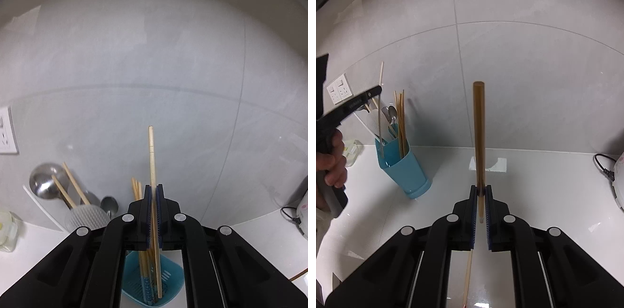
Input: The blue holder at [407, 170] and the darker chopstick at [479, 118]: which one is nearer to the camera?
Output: the darker chopstick
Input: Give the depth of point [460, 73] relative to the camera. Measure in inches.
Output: 11.0 in
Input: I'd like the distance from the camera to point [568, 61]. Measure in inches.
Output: 7.8 in
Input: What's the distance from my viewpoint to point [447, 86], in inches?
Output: 12.1 in
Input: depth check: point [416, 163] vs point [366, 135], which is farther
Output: point [366, 135]
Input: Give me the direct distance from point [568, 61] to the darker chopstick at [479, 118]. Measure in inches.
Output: 10.9 in
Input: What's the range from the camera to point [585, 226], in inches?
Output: 9.2 in
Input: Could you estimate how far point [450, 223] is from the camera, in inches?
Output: 2.9 in
